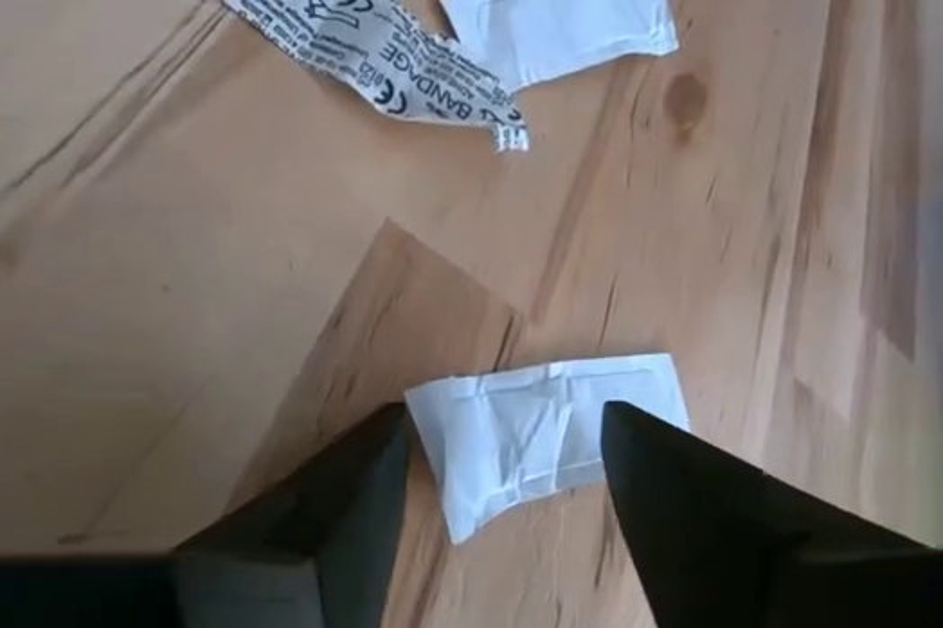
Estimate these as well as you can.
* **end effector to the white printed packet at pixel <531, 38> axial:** 5 cm.
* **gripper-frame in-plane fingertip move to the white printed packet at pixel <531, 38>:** 1 cm to the right; 7 cm up.
